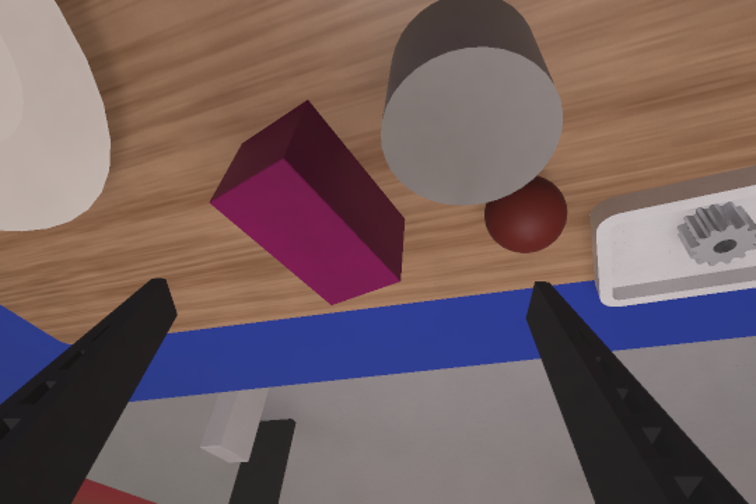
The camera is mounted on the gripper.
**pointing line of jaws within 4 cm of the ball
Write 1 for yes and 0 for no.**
0

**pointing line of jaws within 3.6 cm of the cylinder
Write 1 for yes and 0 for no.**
0

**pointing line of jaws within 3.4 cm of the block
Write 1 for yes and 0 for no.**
1

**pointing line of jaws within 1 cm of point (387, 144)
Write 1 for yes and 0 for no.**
0

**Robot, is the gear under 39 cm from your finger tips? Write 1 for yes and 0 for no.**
1

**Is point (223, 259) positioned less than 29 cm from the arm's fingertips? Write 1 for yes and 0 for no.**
1

